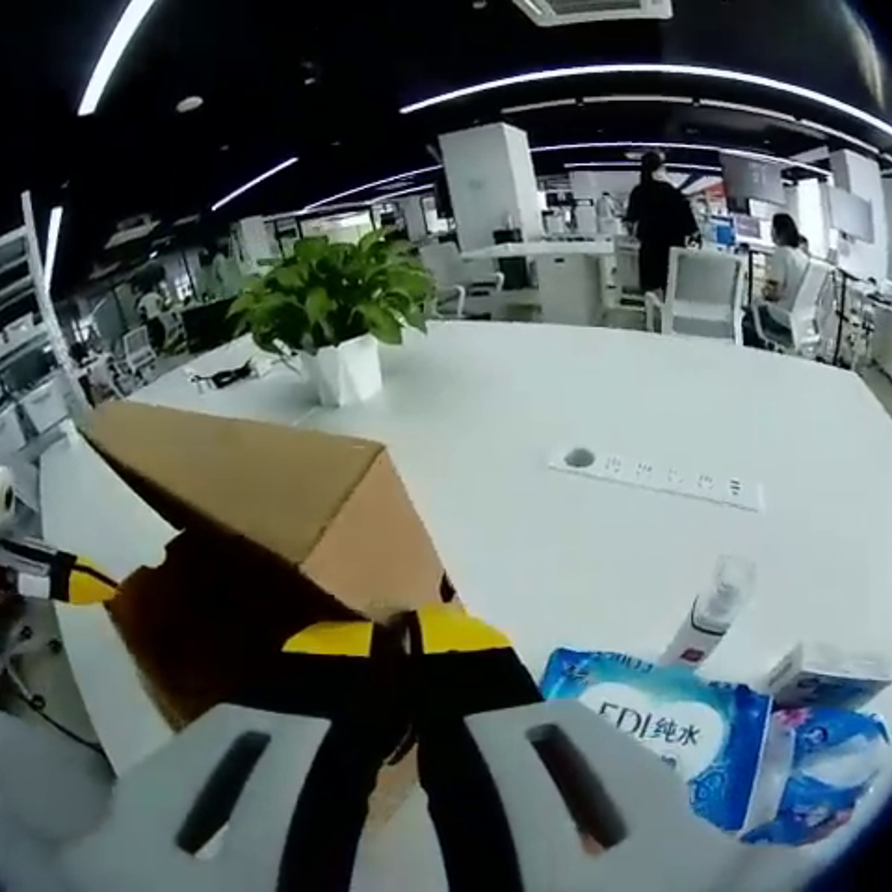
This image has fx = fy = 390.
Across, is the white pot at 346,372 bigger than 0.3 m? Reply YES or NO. NO.
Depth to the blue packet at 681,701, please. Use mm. About 156 mm from the camera.
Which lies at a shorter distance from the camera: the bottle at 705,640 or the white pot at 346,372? The bottle is closer.
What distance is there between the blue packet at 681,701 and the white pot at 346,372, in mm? 678 mm or so.
